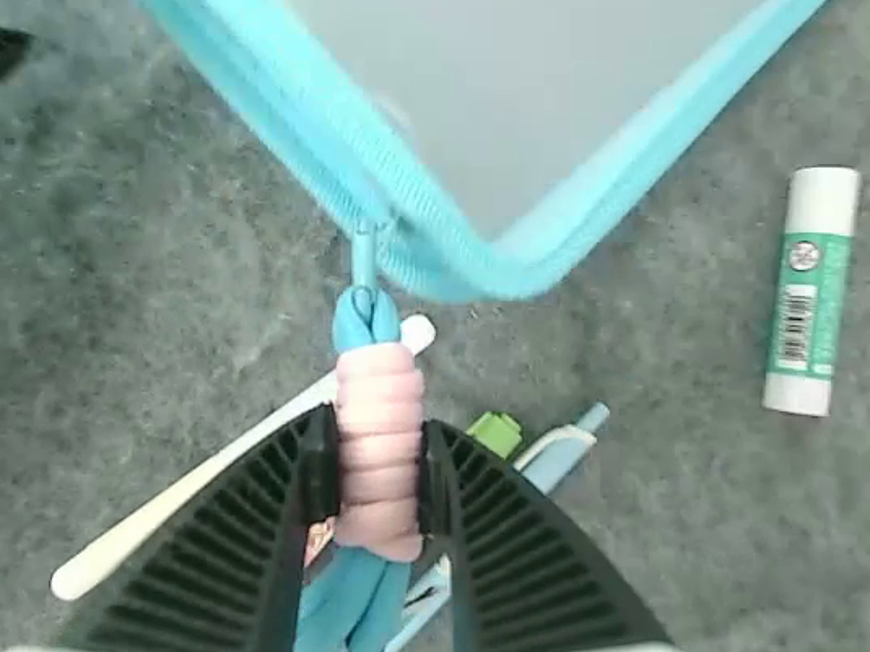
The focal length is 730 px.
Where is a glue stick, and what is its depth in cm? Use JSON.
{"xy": [809, 290], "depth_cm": 24.0}
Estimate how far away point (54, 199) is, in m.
0.229
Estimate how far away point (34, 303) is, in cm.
22.9
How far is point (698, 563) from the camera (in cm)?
25.3
